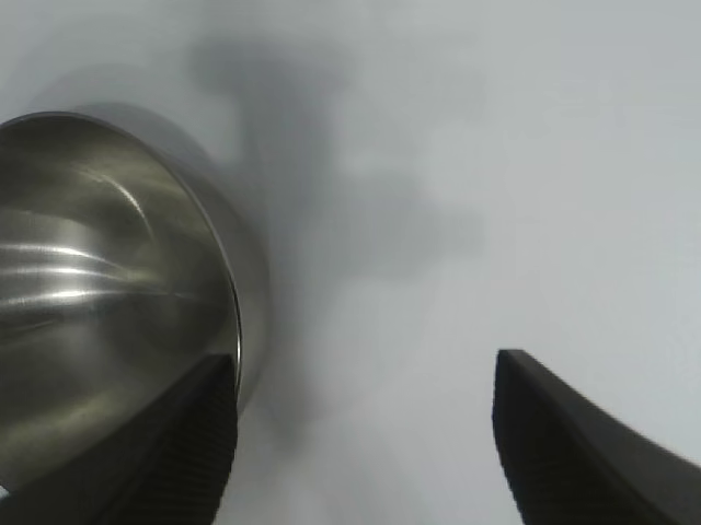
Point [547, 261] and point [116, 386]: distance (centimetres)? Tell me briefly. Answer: Around 24.8 centimeters.
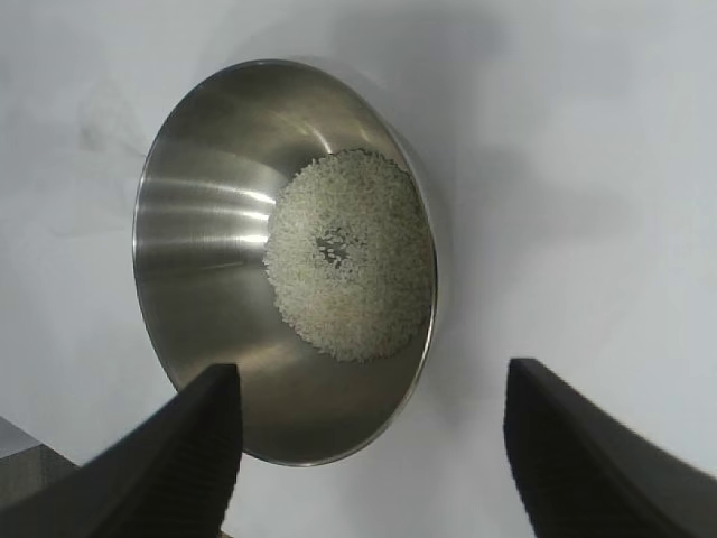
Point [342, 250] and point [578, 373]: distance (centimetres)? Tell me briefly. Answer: Around 14.5 centimeters.
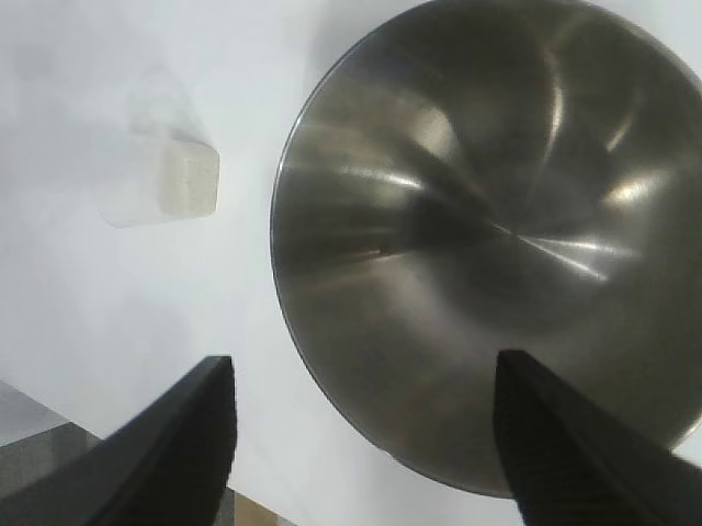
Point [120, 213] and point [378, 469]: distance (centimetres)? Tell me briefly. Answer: Around 23.5 centimeters.
